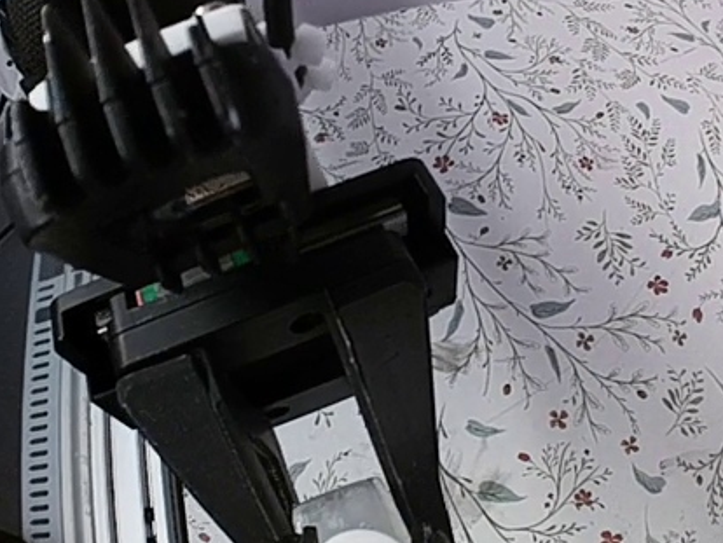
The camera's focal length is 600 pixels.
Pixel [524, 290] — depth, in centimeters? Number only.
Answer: 43.7
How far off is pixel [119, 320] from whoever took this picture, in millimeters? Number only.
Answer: 127
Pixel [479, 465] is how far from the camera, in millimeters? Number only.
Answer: 377
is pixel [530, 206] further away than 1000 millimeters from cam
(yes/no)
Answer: No
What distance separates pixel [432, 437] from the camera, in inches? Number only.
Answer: 4.8
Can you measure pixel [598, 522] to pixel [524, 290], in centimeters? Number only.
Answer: 17.9
